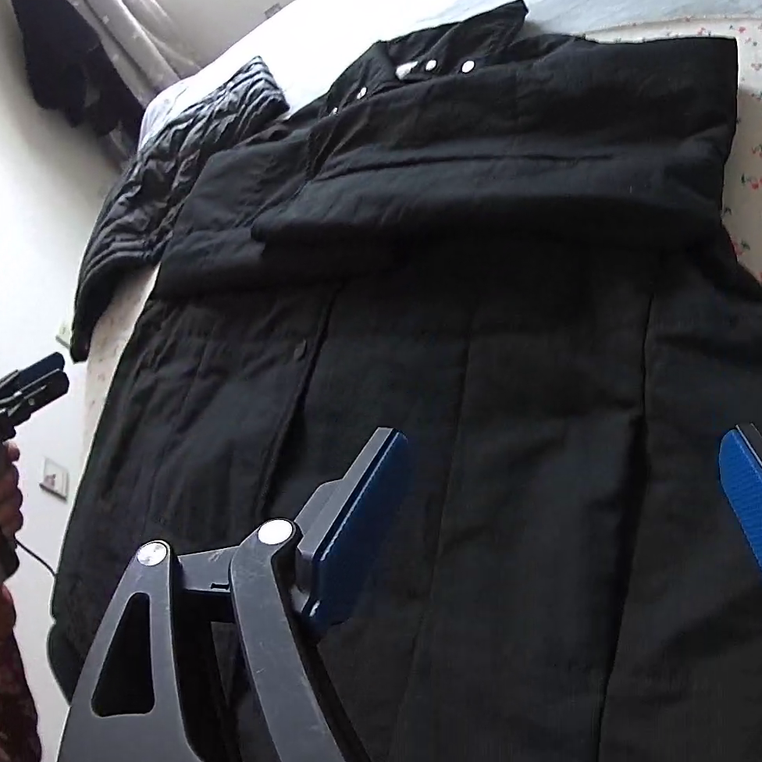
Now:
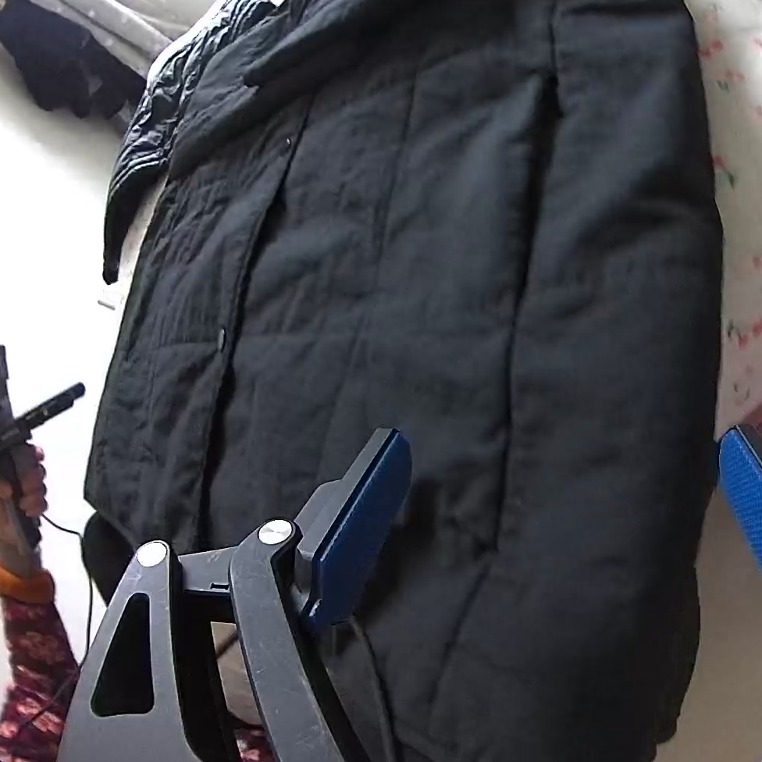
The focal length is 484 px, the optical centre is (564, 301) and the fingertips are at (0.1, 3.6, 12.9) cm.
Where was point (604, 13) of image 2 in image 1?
[704, 353]
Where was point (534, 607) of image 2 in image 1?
out of view
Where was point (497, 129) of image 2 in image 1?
[576, 467]
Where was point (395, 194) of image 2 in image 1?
[450, 492]
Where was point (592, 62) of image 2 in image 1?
[689, 426]
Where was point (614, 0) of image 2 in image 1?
[715, 335]
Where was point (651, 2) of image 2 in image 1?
[753, 348]
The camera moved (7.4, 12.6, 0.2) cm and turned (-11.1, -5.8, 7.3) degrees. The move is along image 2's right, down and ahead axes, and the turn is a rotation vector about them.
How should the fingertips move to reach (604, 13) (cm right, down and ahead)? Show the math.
In image 1: (704, 353)
Lens distortion: too large to triangulate
Estimated depth ~ 22.8 cm
Right of the camera ~ 2.2 cm
Down from the camera ~ -15.6 cm
Offset = (right, down, depth) - fingertips = (2.2, -15.6, 22.8) - (0.1, 3.6, 12.9) = (2.1, -19.2, 9.9) cm
Would the fingertips close on that exact spot? no
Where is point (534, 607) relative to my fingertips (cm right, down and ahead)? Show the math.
In image 1: out of view, so can't triangulate
Estimated depth ~ 14.0 cm
Right of the camera ~ -1.0 cm
Down from the camera ~ 10.4 cm
Offset = (right, down, depth) - fingertips = (-1.0, 10.4, 14.0) - (0.1, 3.6, 12.9) = (-1.1, 6.8, 1.1) cm
Would the fingertips close on that exact spot? no
